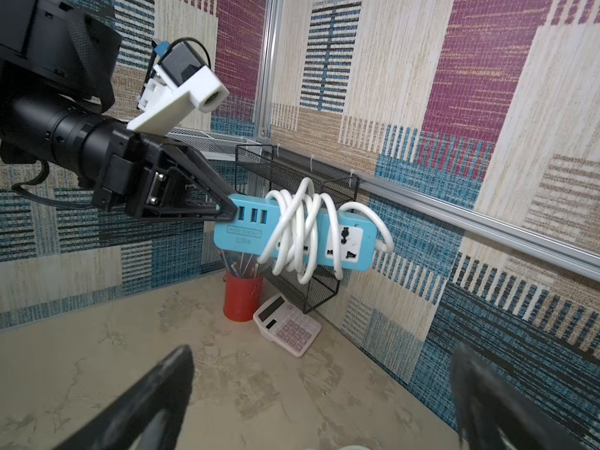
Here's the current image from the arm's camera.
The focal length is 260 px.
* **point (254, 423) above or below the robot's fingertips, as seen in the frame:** Below.
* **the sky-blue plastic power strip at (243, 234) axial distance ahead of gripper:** 16.1 centimeters.
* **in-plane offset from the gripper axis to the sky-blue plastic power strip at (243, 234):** Left: 8.1 centimeters, then down: 4.4 centimeters.
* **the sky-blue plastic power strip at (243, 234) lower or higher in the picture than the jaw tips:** Higher.
